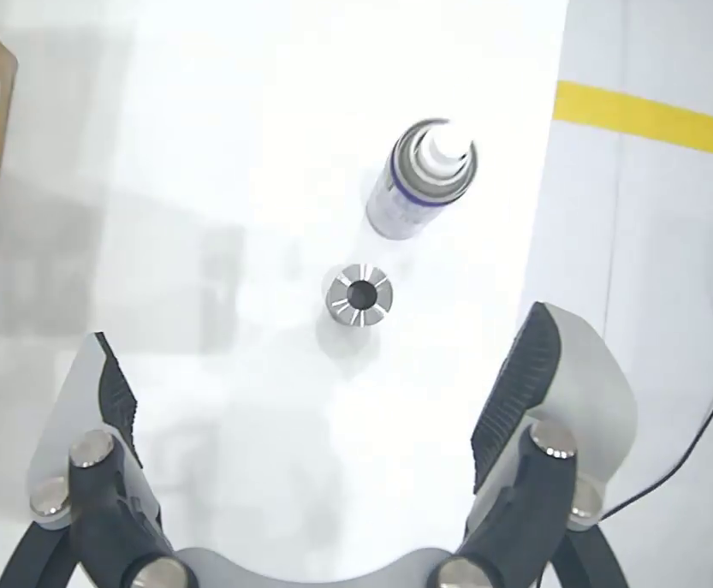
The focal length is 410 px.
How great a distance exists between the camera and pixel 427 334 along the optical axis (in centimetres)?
30.7

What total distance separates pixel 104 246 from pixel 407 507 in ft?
0.933

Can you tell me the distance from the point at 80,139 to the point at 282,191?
0.151 metres

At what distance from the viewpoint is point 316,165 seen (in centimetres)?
30.3

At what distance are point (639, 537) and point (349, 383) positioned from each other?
0.991 m

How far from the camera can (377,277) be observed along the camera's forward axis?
0.261 metres

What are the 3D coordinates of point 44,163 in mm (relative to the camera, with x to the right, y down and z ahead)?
(-226, -92, 282)

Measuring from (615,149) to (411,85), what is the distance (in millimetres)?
897

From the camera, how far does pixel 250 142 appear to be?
0.979 ft

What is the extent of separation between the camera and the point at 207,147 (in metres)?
0.295

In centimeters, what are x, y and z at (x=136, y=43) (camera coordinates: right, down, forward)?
(-16.4, -18.5, 29.1)

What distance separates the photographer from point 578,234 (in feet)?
3.105

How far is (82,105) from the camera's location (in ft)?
0.937

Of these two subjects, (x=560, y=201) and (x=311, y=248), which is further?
(x=560, y=201)

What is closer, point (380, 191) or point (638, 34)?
point (380, 191)

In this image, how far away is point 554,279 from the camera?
93.1 cm
